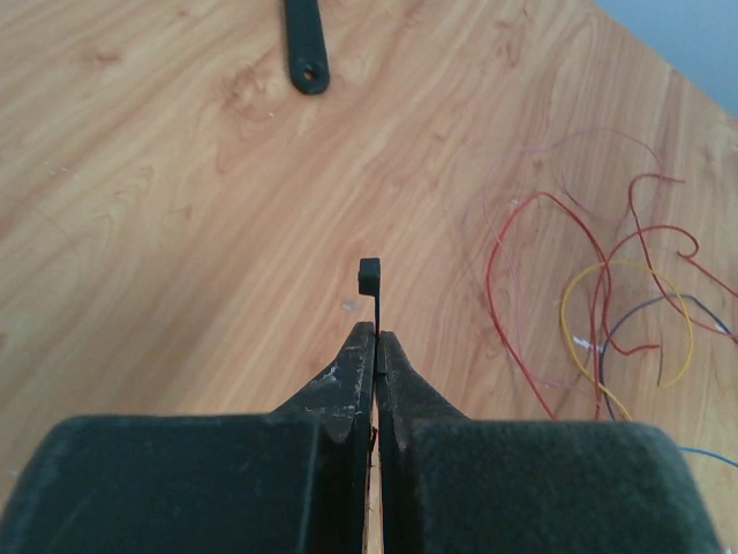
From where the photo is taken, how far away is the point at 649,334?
12.24 inches

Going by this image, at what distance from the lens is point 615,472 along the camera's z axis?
0.105 feet

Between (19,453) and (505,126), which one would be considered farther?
(505,126)

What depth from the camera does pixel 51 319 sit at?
0.178m

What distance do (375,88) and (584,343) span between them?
0.212 metres

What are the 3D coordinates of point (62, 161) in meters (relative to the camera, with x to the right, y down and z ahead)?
(-0.142, -0.054, 0.202)

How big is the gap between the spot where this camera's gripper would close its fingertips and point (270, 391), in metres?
0.076

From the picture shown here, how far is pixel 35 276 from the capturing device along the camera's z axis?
18.1cm

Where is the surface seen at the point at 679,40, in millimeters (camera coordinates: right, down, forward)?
(354, -279, 518)

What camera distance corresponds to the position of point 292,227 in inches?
9.23

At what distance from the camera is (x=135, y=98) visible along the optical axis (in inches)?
8.90

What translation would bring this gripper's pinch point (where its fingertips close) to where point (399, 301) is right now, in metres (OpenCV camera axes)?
(0.013, -0.007, 0.094)

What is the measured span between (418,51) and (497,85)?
6.9cm

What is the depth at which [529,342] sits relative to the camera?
267 mm

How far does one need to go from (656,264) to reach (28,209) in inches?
15.55

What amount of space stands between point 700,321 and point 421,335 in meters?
0.242

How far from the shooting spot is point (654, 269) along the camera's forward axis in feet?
1.112

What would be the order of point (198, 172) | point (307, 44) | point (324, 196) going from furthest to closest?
point (307, 44)
point (324, 196)
point (198, 172)

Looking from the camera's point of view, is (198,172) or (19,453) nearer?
(19,453)

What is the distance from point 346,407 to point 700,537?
0.060 meters

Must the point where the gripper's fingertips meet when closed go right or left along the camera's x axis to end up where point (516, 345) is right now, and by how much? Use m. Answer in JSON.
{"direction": "right", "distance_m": 0.082}

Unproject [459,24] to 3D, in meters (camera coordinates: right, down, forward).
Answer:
(0.067, -0.204, 0.356)

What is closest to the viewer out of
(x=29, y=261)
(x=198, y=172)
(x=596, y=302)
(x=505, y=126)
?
(x=29, y=261)

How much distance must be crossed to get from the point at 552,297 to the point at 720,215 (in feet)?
0.795

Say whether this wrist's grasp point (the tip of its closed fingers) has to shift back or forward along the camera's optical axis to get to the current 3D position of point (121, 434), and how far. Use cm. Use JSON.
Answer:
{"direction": "back", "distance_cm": 11.5}

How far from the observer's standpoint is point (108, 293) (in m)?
0.189
